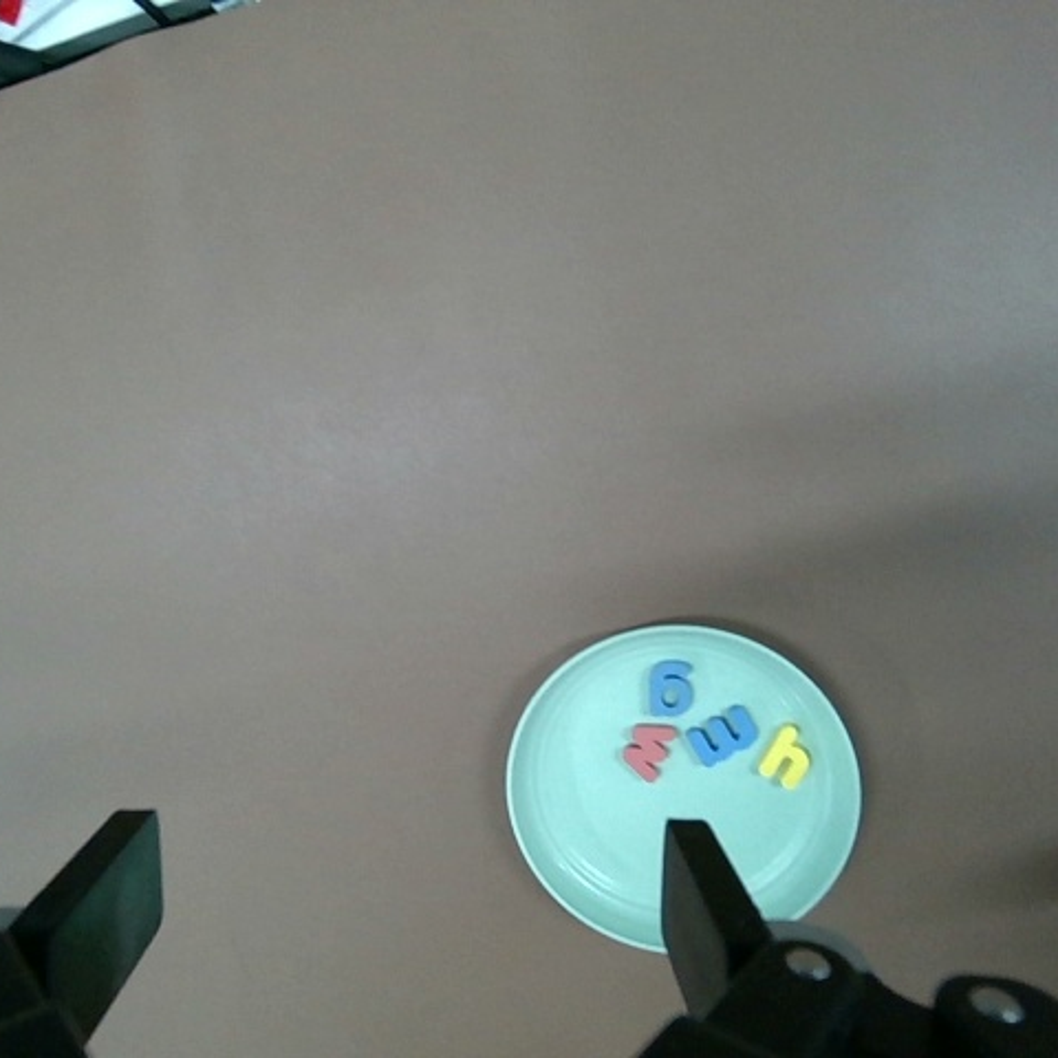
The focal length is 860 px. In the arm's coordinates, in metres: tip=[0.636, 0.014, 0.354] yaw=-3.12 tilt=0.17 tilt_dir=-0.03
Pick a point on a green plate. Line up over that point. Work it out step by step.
Green plate: pixel (602, 851)
Going straight down, the gripper lands at: (554, 592)
Error right in the picture ~ 0.028 m
Error up in the picture ~ -0.162 m
Picture right, in the arm's axes = (cos(yaw), sin(yaw)) = (cos(-3.12), sin(-3.12)) = (-1.000, -0.022)
Picture up, in the arm's axes = (-sin(yaw), cos(yaw)) = (0.022, -1.000)
Move = error right * picture right + error up * picture up = 0.028 * (-1.000, -0.022) + (-0.162) * (0.022, -1.000) = (-0.032, 0.161) m
Goal = tip + move = (0.636, 0.014) + (-0.032, 0.161) = (0.604, 0.175) m
Length of the move = sqrt((-0.032)**2 + 0.161**2) = 0.164 m
Lined up before the move (within 0.02 m)? 0.164 >= 0.02, so no
